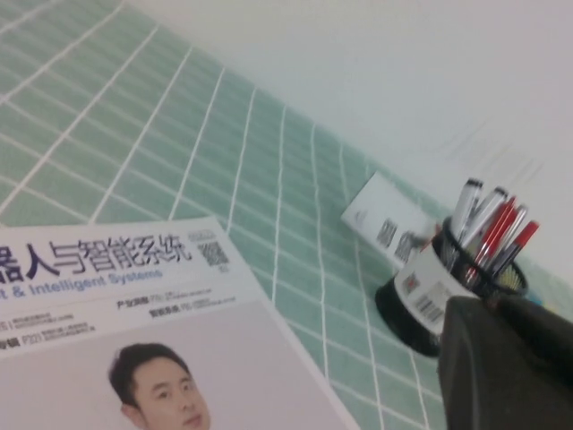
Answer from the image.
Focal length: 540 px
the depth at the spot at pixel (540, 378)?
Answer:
approximately 7.7 centimetres
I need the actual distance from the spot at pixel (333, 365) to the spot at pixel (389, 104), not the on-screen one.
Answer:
approximately 44.4 centimetres
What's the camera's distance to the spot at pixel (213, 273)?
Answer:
approximately 41.5 centimetres
